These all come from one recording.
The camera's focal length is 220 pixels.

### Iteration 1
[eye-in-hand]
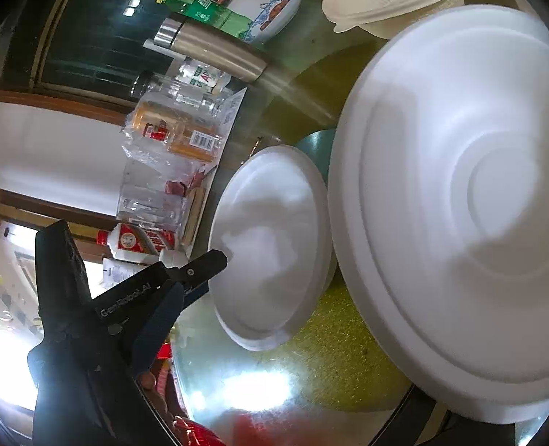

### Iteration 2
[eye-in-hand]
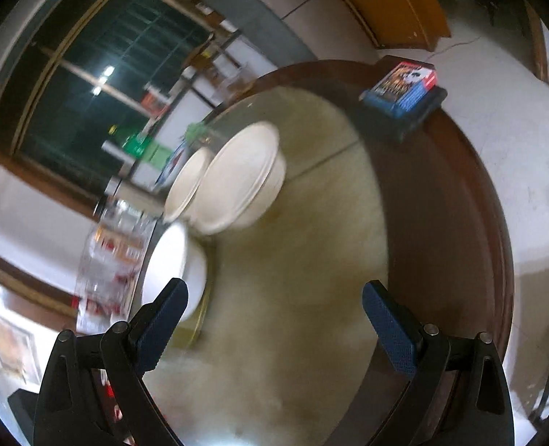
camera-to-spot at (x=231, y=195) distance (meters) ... 0.308

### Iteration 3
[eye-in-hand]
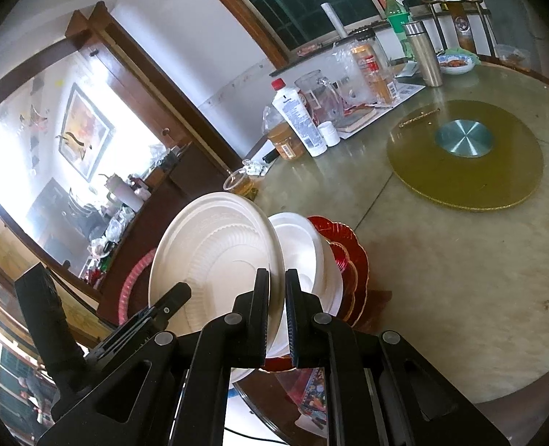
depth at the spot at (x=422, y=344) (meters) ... 0.176

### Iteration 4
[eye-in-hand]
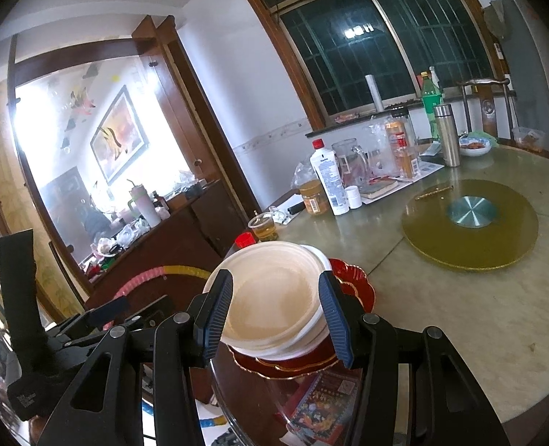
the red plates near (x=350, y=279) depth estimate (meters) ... 0.286
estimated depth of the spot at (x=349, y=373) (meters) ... 0.201
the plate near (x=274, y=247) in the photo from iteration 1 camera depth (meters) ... 0.154
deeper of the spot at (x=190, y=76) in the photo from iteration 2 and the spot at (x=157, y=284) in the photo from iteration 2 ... spot at (x=190, y=76) in the photo from iteration 2
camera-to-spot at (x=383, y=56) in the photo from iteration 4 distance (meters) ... 1.248
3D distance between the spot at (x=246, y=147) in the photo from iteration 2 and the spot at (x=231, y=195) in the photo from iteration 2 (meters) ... 0.070
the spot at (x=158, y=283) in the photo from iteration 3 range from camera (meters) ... 0.181
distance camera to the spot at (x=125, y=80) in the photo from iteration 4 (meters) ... 1.076
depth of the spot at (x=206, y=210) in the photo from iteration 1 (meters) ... 0.346
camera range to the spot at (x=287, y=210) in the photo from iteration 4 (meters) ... 0.723
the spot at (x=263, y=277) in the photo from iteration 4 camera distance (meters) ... 0.289
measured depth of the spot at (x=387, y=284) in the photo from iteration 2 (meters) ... 0.162
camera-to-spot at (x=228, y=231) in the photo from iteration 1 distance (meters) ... 0.175
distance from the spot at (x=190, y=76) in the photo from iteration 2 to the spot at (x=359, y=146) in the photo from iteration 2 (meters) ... 1.482
